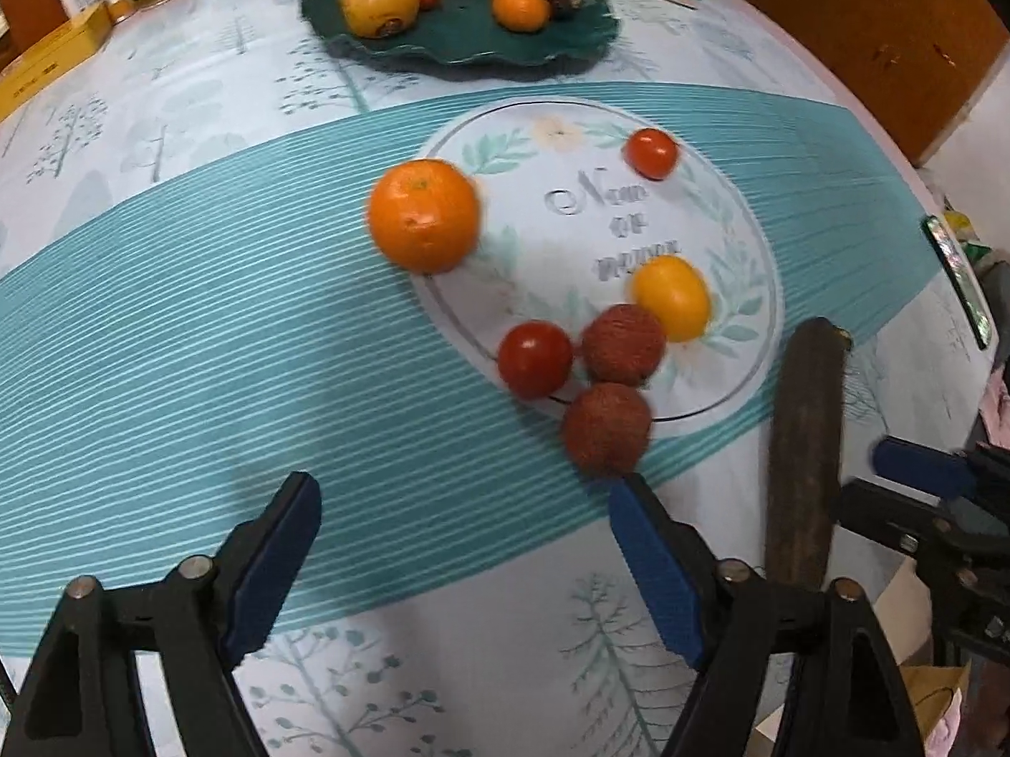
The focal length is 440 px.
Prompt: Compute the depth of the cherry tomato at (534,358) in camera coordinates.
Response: about 14.3 centimeters

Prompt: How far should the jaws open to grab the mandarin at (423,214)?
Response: about 4.3 centimeters

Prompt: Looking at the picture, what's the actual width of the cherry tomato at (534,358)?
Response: about 2.8 centimeters

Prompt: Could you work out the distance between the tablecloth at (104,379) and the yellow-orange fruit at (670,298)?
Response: about 24.3 centimeters

